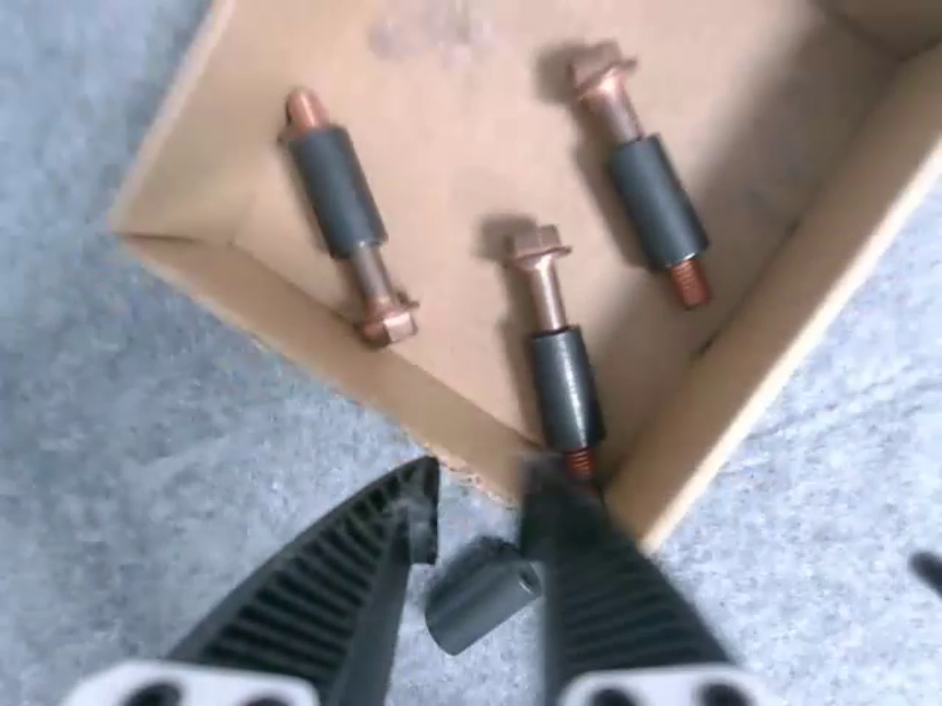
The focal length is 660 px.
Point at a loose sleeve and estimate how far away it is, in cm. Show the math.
Location: (479, 596)
Edge pixels: (455, 557), (501, 623)
Span in pixels = sqrt((501 - 455)^2 + (623 - 557)^2) = 80 px
Physical span: about 2.5 cm
Depth = focal length * physical span / span in pixels = 660 * 2.5 / 80 = 20.6 cm
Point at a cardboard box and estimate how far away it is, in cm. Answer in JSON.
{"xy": [355, 361], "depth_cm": 17.8}
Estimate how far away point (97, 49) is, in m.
0.20
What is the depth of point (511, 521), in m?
0.21
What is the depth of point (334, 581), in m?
0.09
